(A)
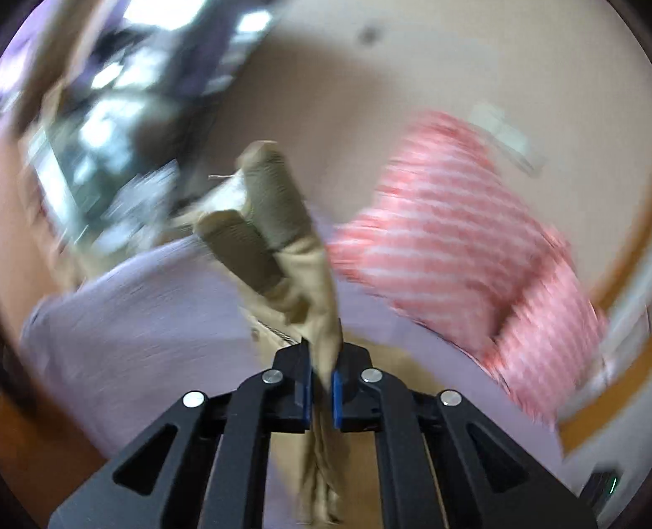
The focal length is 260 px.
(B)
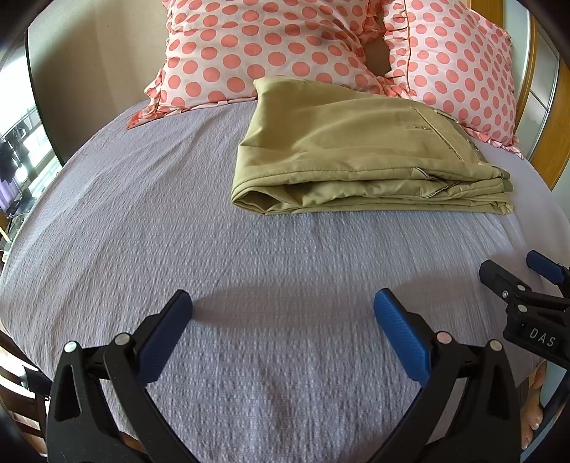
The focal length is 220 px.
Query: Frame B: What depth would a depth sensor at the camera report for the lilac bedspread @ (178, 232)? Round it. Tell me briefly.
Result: That's 14 cm.
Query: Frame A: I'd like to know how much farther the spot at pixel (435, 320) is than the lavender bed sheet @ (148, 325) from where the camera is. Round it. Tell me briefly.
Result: 28 cm farther.
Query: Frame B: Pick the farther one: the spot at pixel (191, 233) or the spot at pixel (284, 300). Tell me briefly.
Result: I think the spot at pixel (191, 233).
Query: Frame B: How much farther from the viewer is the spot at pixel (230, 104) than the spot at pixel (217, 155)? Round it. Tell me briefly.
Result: By about 10 cm.
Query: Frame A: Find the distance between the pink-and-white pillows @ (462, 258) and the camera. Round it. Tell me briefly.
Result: Its depth is about 47 cm.
